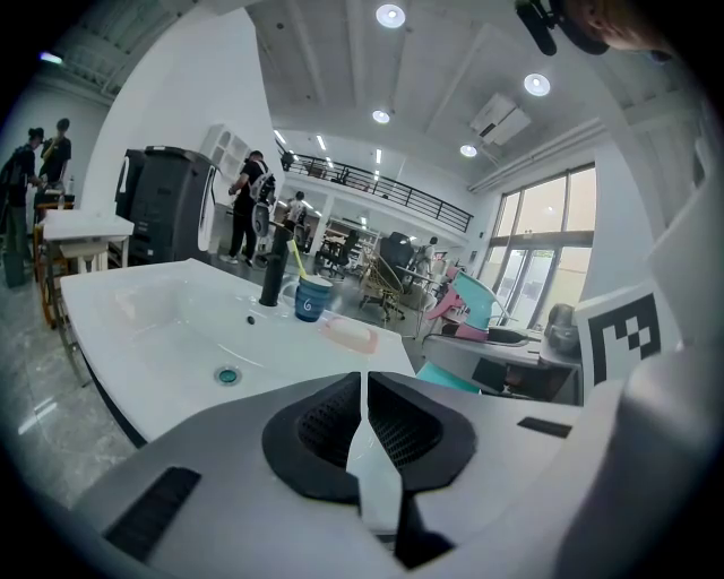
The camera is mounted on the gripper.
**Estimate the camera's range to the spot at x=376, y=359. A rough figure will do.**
About 0.3 meters.

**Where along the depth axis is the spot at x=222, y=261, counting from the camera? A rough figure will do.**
About 2.0 meters.

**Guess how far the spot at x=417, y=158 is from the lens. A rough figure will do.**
About 4.5 meters.

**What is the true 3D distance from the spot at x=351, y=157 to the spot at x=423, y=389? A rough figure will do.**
About 6.7 meters.

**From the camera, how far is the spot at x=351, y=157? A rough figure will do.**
About 5.0 meters.

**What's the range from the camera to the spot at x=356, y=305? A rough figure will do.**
About 2.3 meters.

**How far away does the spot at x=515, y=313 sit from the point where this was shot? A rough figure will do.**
About 3.2 meters.

